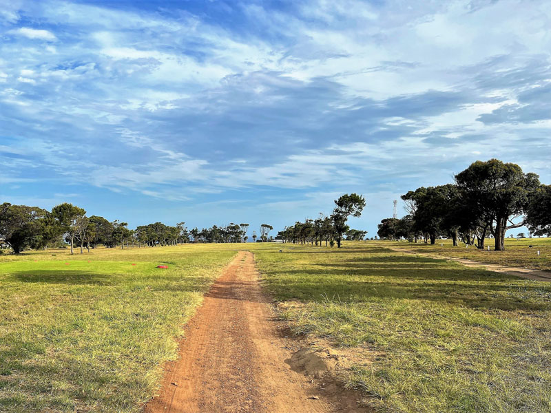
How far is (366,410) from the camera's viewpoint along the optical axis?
5234 mm

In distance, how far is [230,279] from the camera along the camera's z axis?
21562mm

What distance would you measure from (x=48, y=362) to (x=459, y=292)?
623 inches

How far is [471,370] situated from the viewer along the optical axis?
641cm

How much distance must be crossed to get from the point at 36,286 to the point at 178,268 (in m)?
11.1

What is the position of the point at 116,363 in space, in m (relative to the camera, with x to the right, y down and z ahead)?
(-3.16, 3.14, 6.73)

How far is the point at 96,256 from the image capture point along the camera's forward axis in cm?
6019

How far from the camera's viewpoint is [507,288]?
1691 centimetres

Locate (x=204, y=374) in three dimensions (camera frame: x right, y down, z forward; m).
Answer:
(-1.39, 3.31, 6.63)

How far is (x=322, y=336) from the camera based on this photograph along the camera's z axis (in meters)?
8.89

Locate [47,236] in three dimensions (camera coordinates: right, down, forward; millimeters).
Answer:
(-42968, 5638, 63500)

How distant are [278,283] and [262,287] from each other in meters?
1.36

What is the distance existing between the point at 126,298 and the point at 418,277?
1782cm

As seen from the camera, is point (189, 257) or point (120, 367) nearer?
point (120, 367)

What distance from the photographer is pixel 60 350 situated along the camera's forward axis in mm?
7531

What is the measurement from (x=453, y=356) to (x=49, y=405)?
24.4ft

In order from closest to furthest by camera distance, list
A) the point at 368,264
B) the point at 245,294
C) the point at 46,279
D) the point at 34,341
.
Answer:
the point at 34,341 → the point at 245,294 → the point at 46,279 → the point at 368,264

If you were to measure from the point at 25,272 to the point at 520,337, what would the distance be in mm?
26100

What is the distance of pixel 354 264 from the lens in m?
32.8

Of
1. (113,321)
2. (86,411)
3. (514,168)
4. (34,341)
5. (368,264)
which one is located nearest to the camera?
(86,411)

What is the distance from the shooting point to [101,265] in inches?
1079

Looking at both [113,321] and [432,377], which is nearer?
[432,377]

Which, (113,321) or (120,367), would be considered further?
(113,321)
